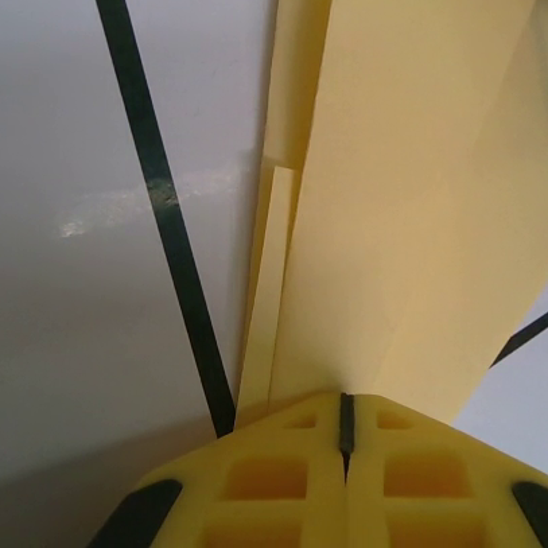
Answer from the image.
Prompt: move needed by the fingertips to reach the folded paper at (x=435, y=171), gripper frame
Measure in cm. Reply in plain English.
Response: Head 1.8 cm to the right, 3.4 cm up and 3.4 cm forward.

